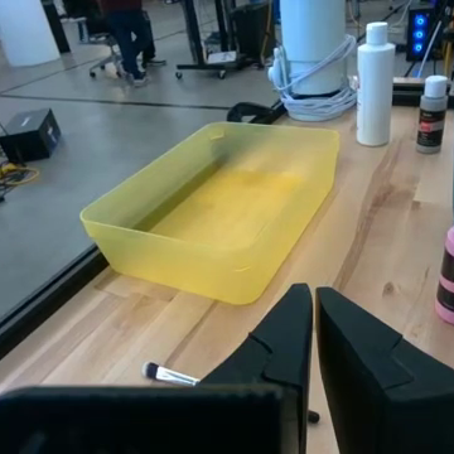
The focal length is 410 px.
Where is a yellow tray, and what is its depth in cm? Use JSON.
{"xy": [215, 208], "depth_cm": 49.7}
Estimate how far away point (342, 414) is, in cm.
8.0
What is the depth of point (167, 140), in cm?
263.6
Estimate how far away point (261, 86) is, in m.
3.203
